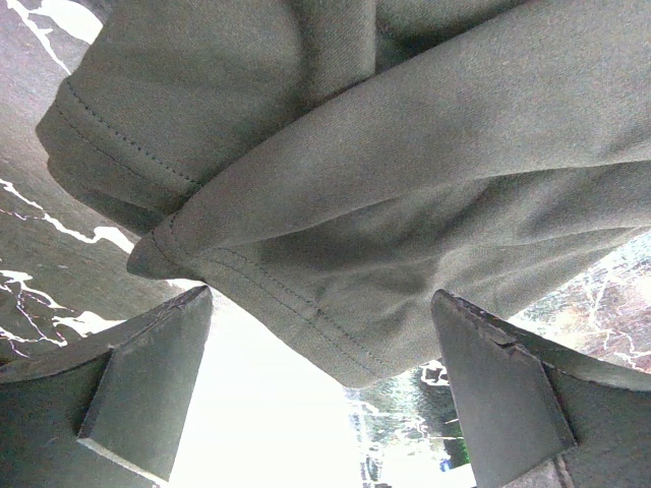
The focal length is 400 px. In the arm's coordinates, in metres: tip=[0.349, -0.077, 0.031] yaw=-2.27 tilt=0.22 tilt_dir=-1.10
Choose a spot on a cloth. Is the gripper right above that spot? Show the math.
Cloth: pixel (333, 162)
Going straight down, the gripper lands at: (321, 299)
Gap right in the image ≈ 0.002 m
Gap up in the image ≈ 0.062 m
Image right, in the arm's axes = (cos(yaw), sin(yaw)) = (cos(-2.27), sin(-2.27)) = (-0.644, -0.765)
Image up, in the arm's axes = (-sin(yaw), cos(yaw)) = (0.765, -0.644)
Move = gap right × image right + gap up × image up = 0.002 × (-0.644, -0.765) + 0.062 × (0.765, -0.644) = (0.046, -0.041) m
New position = tip + move = (0.349, -0.077) + (0.046, -0.041) = (0.395, -0.118) m
Distance to move = √(0.046² + (-0.041)²) = 0.062 m
Lined up (within 0.02 m)? 0.062 ≥ 0.02, so no
